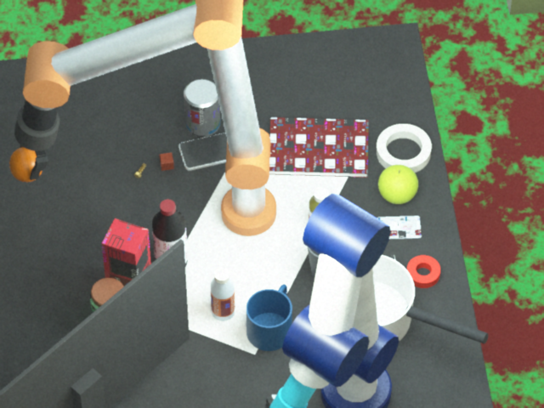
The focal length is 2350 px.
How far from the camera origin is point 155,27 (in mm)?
4309

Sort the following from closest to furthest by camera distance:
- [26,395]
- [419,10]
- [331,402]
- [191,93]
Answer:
[26,395], [331,402], [191,93], [419,10]

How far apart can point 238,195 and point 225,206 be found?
0.077 m

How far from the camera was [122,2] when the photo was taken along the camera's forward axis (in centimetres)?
623.3

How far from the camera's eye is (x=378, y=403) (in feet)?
14.805

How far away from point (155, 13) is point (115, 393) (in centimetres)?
199.1

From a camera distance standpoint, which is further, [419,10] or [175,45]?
[419,10]

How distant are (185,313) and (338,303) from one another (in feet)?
1.616

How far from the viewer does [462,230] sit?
228.63 inches

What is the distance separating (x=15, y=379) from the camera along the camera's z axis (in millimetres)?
4082

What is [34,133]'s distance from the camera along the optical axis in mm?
4535

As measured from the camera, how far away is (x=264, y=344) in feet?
15.100

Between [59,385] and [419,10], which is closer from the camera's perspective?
[59,385]

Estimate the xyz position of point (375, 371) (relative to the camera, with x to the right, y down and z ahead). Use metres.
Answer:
(0.194, 0.315, 4.395)

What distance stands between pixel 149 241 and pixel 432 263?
1.891 ft

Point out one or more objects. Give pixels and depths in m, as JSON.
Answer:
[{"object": "block", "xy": [167, 161], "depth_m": 4.855}, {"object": "box", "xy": [125, 251], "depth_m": 4.527}]

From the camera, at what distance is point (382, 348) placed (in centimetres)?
435.7

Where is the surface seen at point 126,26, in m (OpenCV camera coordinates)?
(-0.384, -0.467, 6.184)
